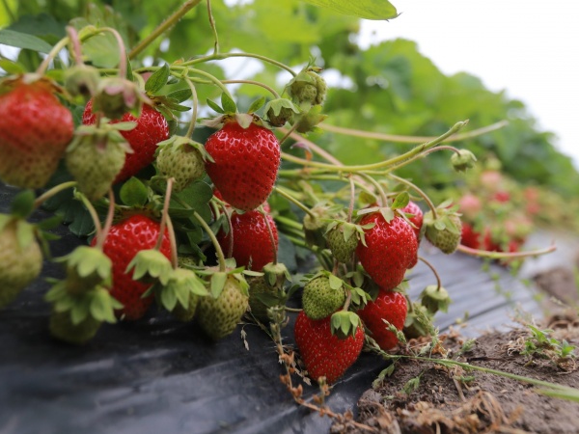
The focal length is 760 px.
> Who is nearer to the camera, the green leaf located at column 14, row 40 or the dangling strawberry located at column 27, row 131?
The dangling strawberry, it seems.
